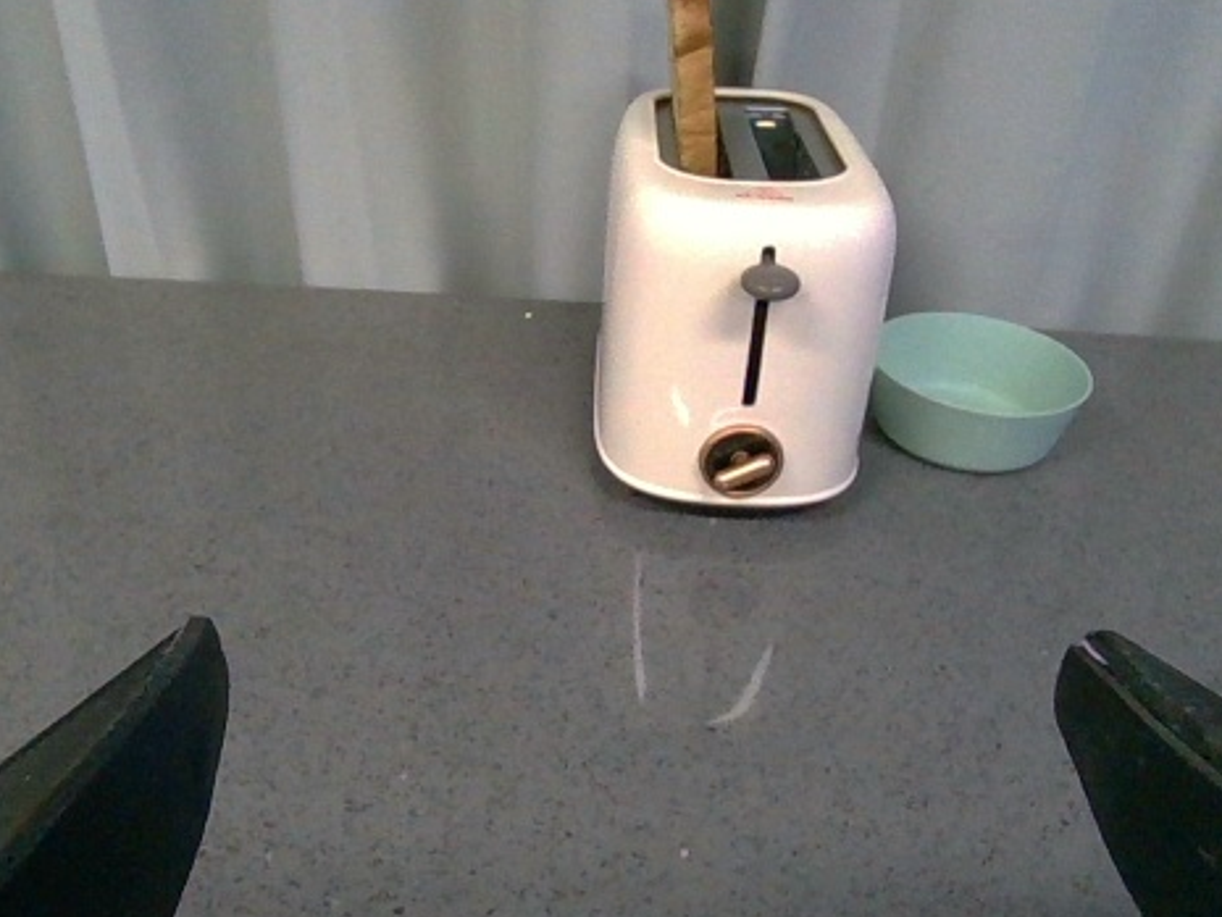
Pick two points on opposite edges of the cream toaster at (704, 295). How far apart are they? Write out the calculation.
True span: about 12.8 cm
Edge pixels: (605, 288), (885, 309)
Span in pixels = sqrt((885 - 605)^2 + (309 - 288)^2) = 281 px
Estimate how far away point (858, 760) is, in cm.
39.8
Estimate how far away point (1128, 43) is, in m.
0.628
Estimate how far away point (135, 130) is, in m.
0.686
